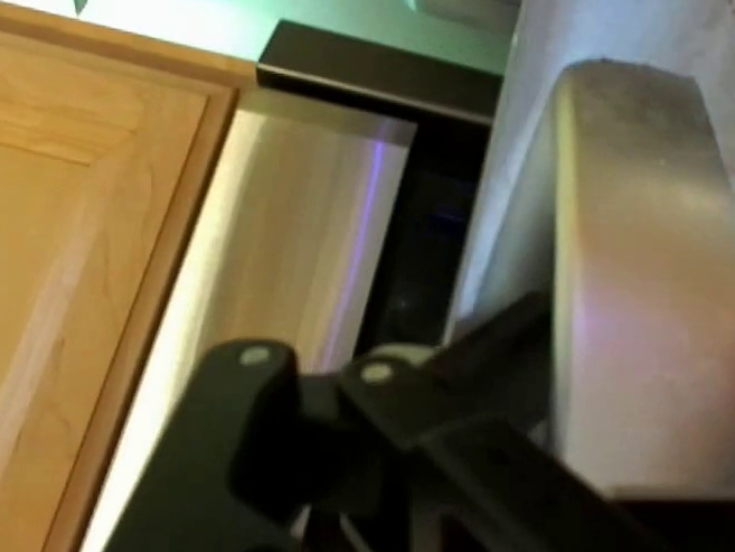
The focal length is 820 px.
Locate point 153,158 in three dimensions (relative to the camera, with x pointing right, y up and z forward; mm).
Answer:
(-104, 58, 421)

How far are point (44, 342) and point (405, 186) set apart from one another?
0.618ft

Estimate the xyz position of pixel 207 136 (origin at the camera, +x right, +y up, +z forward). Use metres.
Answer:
(-0.079, 0.070, 0.423)

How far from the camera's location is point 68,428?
0.387 metres

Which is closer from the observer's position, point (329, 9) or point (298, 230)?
point (298, 230)

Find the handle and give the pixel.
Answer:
(653, 264)

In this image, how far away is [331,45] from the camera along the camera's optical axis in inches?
14.73

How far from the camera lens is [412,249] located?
0.325m

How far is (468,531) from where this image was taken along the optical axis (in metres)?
0.096

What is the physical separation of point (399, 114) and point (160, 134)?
13.7 cm

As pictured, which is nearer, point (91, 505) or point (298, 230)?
point (298, 230)

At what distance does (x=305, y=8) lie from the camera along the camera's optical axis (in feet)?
2.596

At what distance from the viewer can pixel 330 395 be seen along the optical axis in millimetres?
124

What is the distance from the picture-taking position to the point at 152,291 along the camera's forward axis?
1.320ft

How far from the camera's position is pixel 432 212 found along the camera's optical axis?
33.0cm

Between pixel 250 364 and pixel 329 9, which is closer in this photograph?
pixel 250 364

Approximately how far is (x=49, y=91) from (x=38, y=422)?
0.532 ft

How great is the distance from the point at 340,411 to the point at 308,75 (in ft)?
0.850
